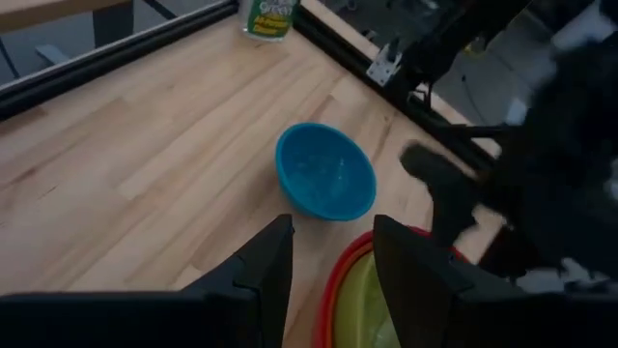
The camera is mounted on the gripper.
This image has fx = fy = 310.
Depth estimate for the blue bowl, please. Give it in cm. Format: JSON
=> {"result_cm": 48.5}
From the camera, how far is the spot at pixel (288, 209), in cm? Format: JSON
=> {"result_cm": 44.1}
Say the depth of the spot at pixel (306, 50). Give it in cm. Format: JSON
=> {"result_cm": 68.3}
